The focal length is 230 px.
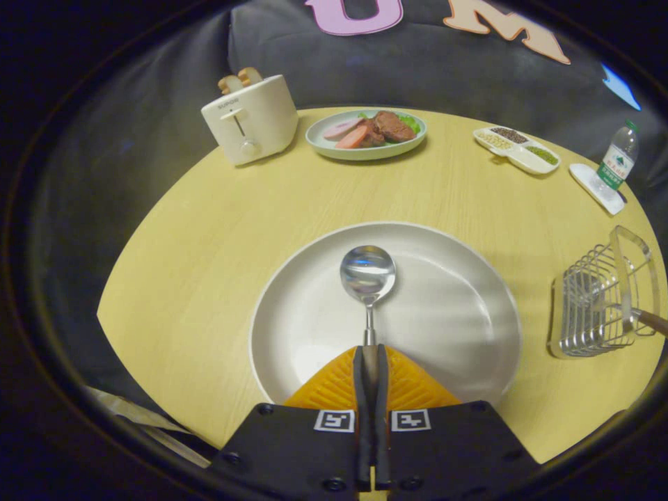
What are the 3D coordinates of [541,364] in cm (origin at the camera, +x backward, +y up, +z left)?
(-11.1, -11.6, -17.5)

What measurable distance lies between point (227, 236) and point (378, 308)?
221 mm

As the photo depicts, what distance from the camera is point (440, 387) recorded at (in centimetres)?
7.8

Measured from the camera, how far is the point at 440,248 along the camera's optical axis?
0.18 meters

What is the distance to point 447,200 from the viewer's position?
243mm

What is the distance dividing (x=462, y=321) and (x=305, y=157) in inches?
14.11

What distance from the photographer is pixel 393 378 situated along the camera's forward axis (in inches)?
3.67

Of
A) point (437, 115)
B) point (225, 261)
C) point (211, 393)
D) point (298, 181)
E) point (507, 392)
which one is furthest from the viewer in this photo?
point (437, 115)

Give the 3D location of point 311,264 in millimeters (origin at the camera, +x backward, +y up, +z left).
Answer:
(-206, -14, 21)

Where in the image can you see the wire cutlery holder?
(595, 306)

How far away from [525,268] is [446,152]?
0.25 metres

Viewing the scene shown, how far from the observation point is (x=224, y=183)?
14.71 inches

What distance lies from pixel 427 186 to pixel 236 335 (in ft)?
0.97

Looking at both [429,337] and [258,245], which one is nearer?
[429,337]

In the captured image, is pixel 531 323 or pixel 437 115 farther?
pixel 437 115

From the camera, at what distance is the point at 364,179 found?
29.2 centimetres

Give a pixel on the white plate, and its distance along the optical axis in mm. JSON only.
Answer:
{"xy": [439, 333], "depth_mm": 154}

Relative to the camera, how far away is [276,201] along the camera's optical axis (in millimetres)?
300

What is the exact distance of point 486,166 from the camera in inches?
10.65
